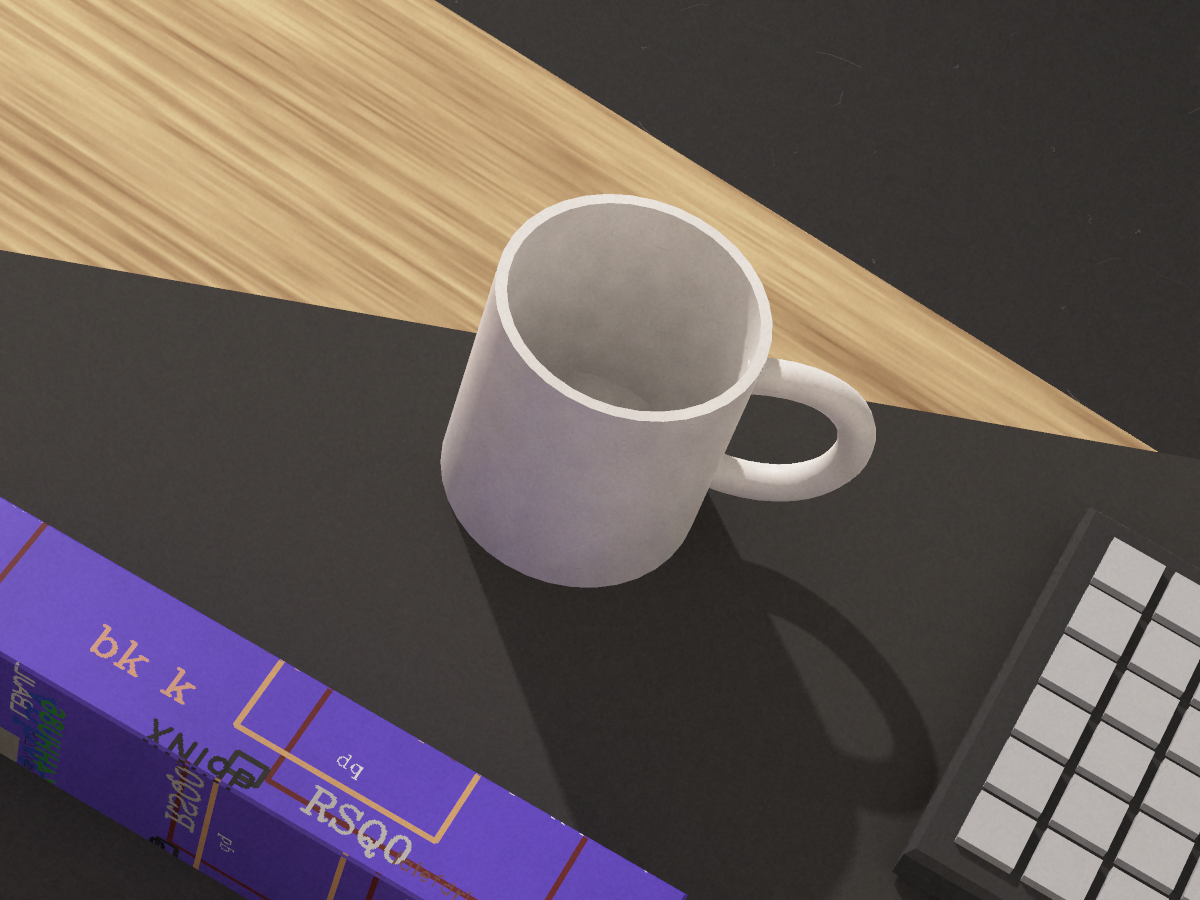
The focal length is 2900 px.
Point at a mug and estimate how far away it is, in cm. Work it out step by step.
Position in the image: (634, 345)
Endpoints: (548, 207), (691, 526)
Size in pixels = √((691 − 548)² + (526 − 207)²) = 350 px
Physical size ≈ 9.5 cm
Distance = focal length × physical size ÷ size in pixels = 2900 × 9.5 ÷ 350 = 78.7 cm
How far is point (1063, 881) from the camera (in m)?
0.729
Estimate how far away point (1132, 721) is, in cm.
76.2
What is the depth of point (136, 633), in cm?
67.8
